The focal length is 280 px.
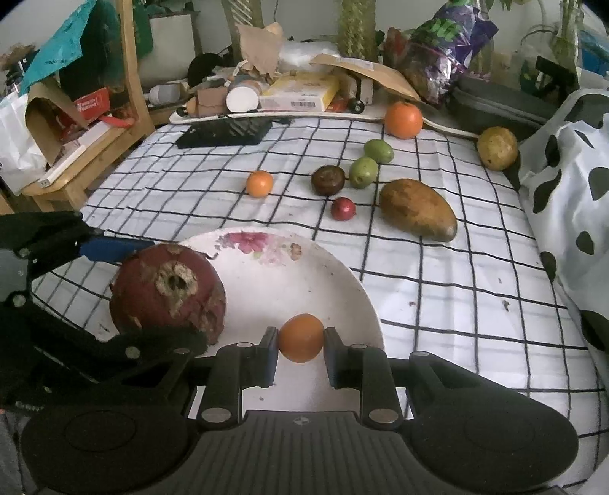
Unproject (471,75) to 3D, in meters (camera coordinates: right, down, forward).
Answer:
(0.312, -0.347, 0.365)

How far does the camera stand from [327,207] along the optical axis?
0.887 feet

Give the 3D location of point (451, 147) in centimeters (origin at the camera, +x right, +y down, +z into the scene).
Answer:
(20.2, -15.8, 32.0)

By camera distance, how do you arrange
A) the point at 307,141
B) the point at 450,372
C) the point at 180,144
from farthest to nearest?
the point at 180,144 → the point at 307,141 → the point at 450,372

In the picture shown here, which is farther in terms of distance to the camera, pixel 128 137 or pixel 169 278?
pixel 128 137

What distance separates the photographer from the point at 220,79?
42.8 centimetres

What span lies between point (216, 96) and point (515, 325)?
0.506 m

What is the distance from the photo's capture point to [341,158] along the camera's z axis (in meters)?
0.323

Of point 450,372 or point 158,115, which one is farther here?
point 158,115

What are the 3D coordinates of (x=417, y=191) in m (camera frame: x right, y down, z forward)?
(0.098, -0.062, 0.220)

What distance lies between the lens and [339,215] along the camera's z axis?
0.822ft

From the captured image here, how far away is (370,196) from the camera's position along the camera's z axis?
0.897 ft

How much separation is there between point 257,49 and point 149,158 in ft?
0.873

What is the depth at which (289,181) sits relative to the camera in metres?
0.303

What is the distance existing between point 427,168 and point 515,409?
0.998 feet

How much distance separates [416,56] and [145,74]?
0.897 meters

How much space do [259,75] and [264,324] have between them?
16.95 inches

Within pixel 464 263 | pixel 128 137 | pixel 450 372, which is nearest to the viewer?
pixel 450 372

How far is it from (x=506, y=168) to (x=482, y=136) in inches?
2.05

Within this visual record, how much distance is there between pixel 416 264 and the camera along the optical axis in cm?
21.9

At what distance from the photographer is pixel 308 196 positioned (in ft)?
0.933

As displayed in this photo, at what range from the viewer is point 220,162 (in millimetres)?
349
